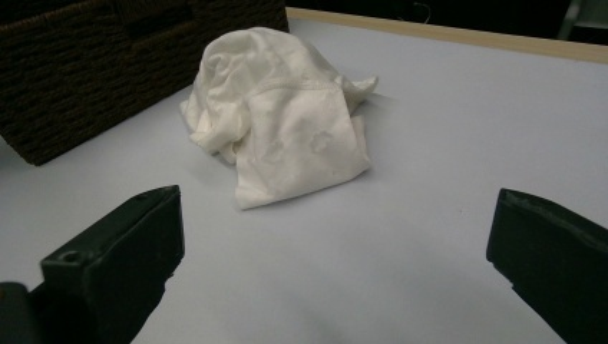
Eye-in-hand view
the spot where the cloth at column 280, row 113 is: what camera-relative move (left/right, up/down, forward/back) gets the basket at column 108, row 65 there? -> Right: 19.0 cm, down: 7.2 cm and back: 10.6 cm.
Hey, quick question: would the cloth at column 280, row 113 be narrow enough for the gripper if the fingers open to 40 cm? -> Yes.
